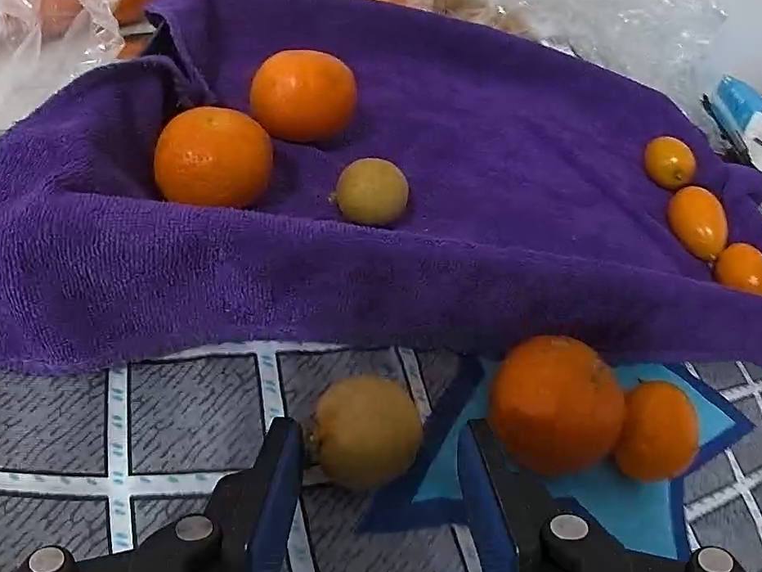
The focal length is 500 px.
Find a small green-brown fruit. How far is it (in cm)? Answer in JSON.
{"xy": [372, 191], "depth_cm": 16.4}
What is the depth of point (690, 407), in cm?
13.8
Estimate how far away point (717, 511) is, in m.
0.143
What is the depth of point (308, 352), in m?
0.144
